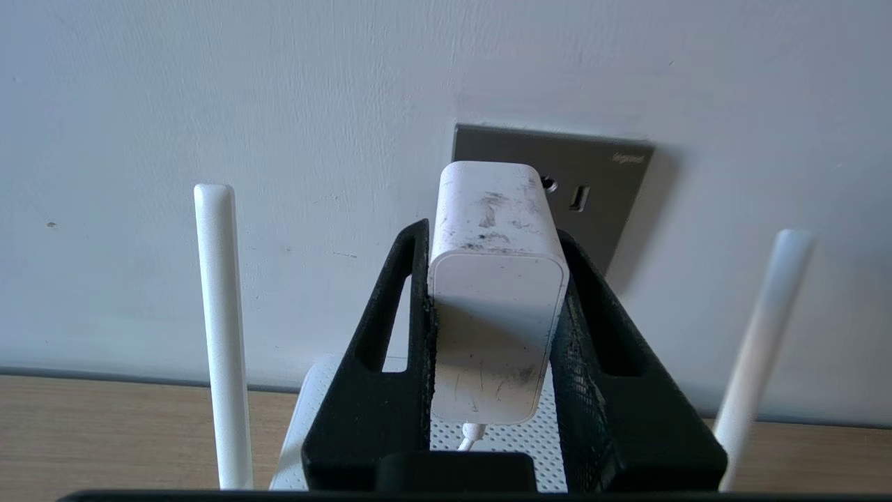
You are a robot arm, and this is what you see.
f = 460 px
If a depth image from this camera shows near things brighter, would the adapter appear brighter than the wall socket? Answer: yes
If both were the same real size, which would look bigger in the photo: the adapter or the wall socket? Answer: the adapter
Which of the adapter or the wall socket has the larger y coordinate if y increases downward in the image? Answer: the adapter
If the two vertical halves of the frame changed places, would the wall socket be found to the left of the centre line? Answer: yes
